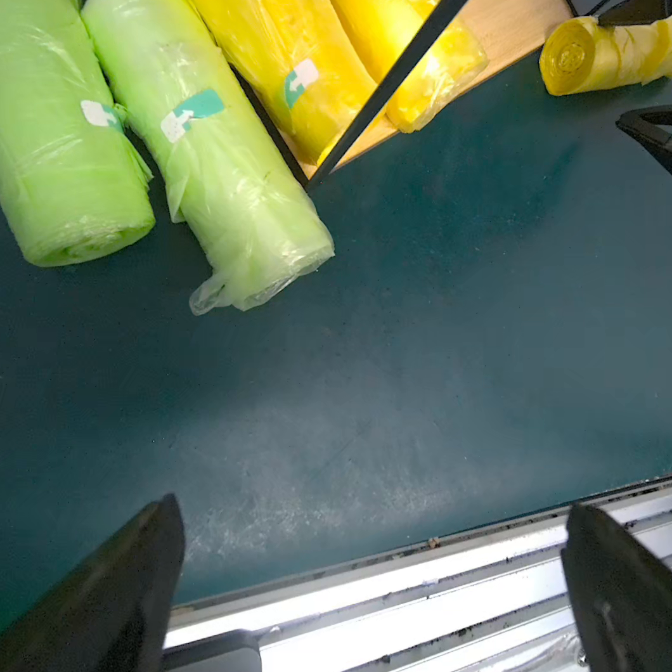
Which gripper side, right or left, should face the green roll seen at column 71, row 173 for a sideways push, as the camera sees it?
left
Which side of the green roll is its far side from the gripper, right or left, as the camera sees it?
left
